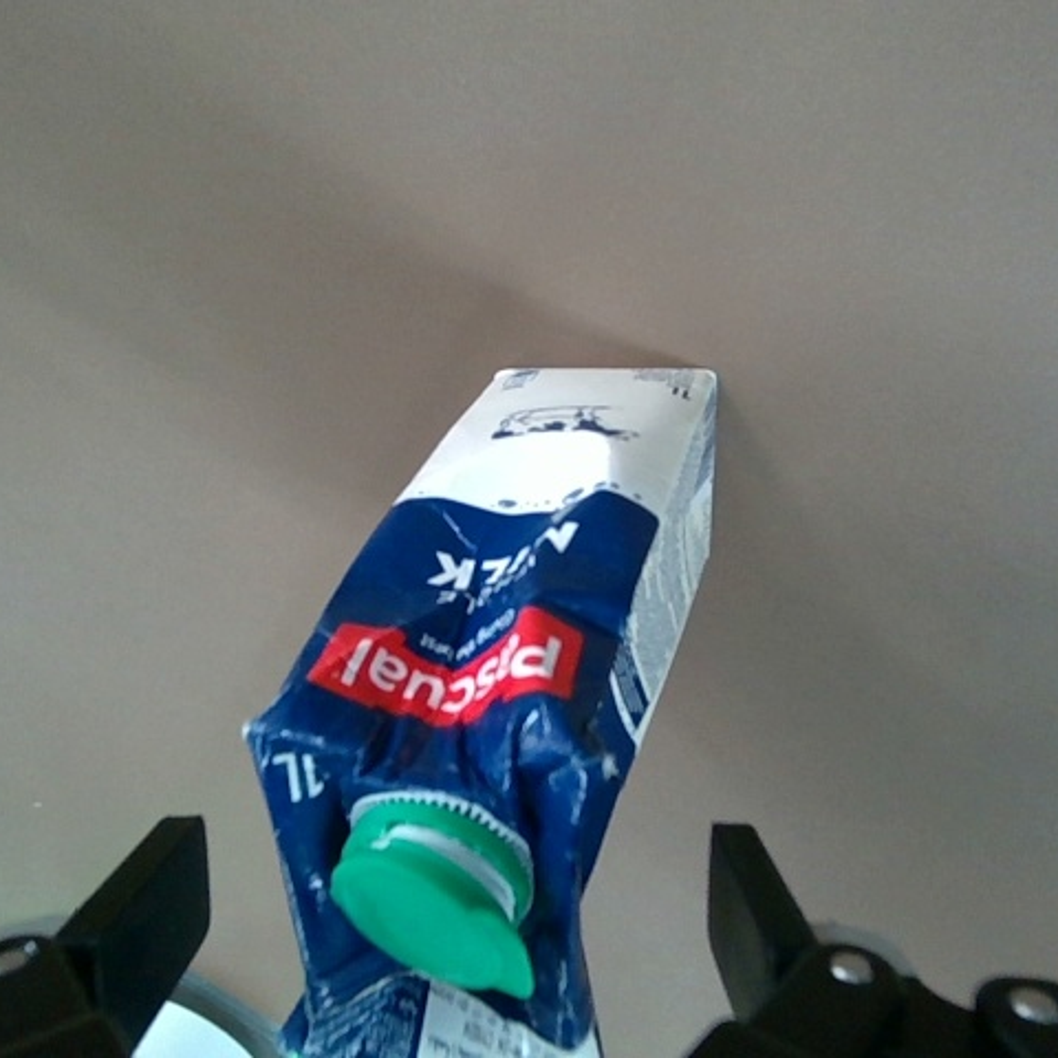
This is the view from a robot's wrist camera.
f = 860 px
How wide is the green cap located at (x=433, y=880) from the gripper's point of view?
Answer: 0.030 m
